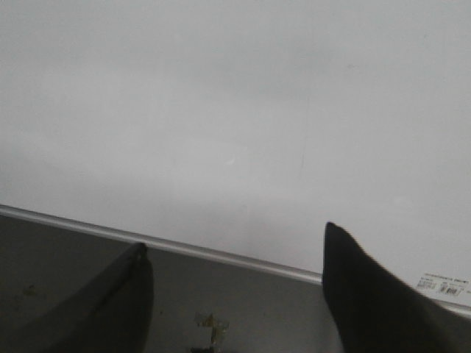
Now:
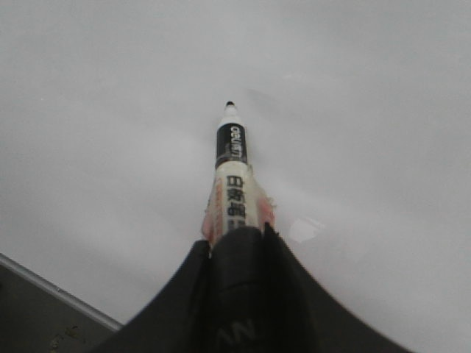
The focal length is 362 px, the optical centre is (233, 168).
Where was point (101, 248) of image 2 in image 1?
[23, 153]
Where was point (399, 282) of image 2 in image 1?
[247, 102]
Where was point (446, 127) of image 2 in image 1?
out of view
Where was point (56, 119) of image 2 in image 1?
out of view
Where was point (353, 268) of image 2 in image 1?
[216, 101]
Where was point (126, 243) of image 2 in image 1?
[44, 139]
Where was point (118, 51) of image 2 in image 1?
out of view
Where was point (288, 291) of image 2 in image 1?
on the gripper
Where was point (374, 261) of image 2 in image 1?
[227, 90]
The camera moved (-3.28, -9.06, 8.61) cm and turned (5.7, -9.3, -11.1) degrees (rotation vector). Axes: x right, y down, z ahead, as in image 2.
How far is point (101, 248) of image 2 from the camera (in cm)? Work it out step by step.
Match in image 1: (23, 153)
Lens distortion: small
Corrected for the turn = (23, 153) rotated by (-5.7, 9.3, 11.1) degrees = (99, 157)
Disparity in y = 157 − 248 = -91 px
Pixels from centre = 157 − 168 = -11 px
Depth = (focal length × move down − pixels from centre × move ahead) / disparity = (362 × (-9.06) − (-11) × 8.61) / (-91) = (-3279.72 − (-94.71)) / (-91) = -3185.01 / (-91) = 35.0 cm
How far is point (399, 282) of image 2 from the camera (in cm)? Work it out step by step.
Match in image 1: (247, 102)
Lens distortion: small
Corrected for the turn = (247, 102) rotated by (-5.7, 9.3, 11.1) degrees = (315, 147)
Disparity in y = 147 − 282 = -135 px
Pixels from centre = 147 − 168 = -21 px
Depth = (focal length × move down − pixels from centre × move ahead) / disparity = (362 × (-9.06) − (-21) × 8.61) / (-135) = (-3279.72 − (-180.81)) / (-135) = -3098.91 / (-135) = 23.0 cm
